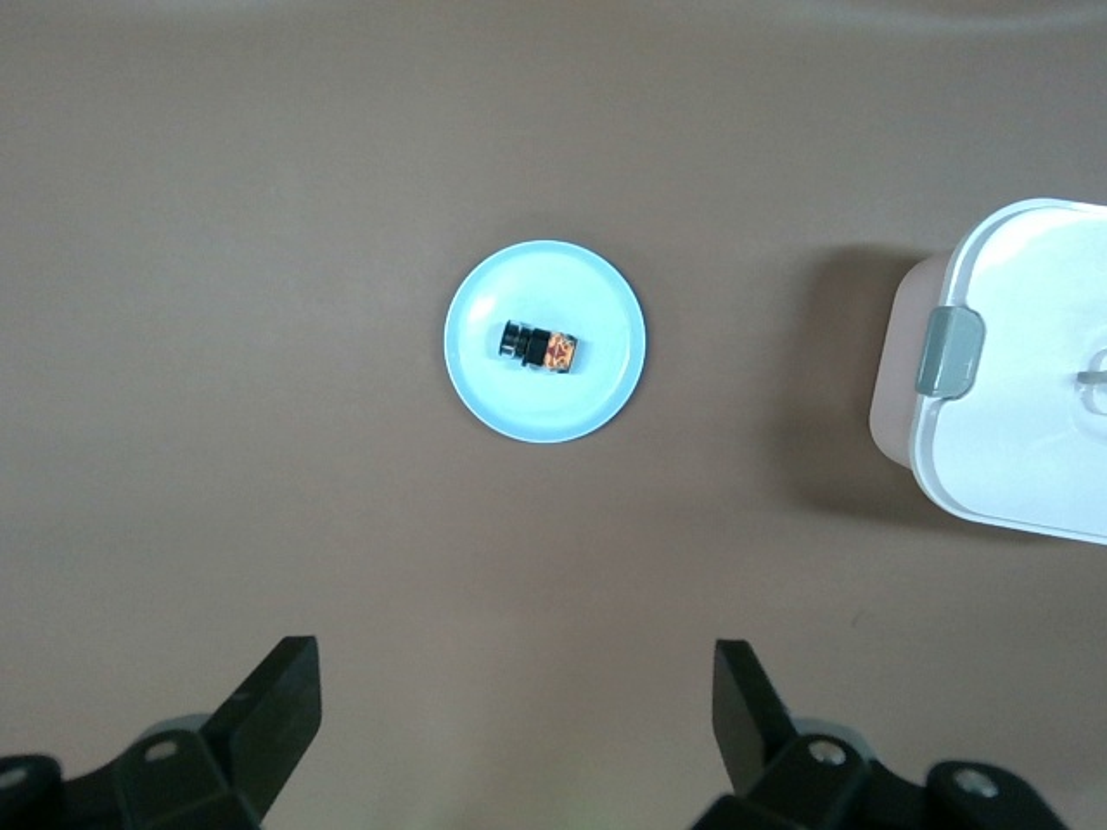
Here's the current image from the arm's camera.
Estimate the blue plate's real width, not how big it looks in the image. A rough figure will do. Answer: About 184 millimeters.
